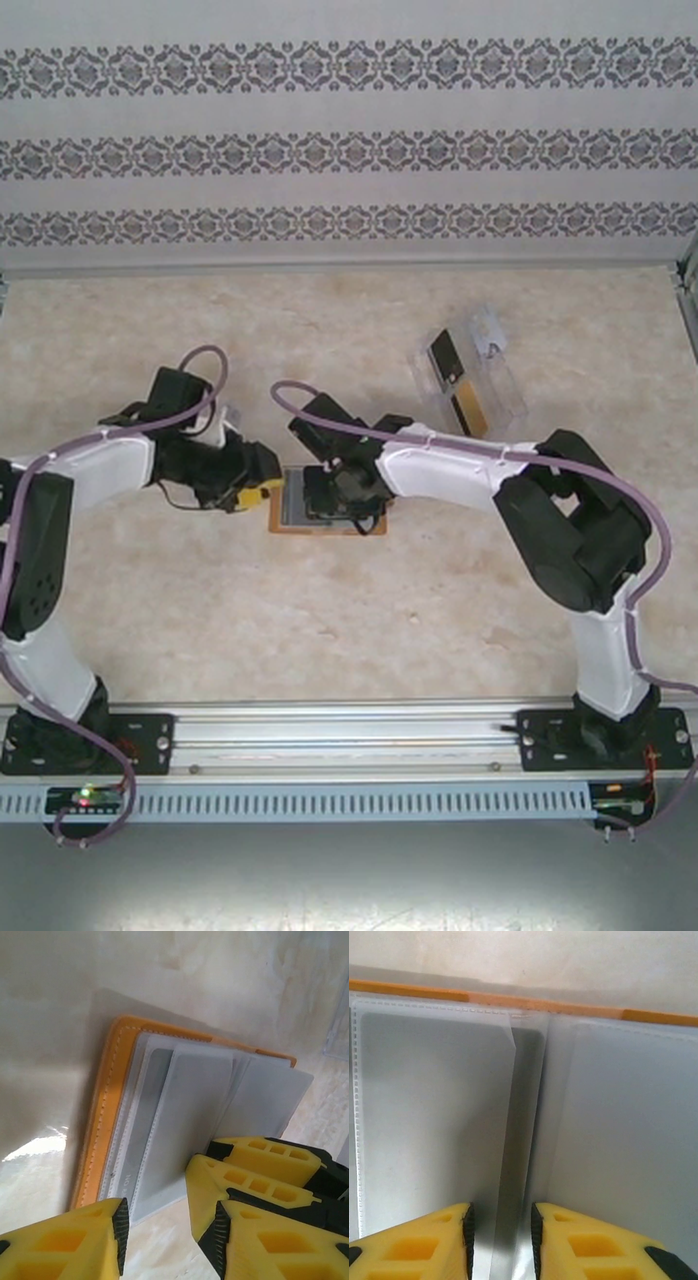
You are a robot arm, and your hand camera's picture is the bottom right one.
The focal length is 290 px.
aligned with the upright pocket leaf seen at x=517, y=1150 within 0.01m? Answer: No.
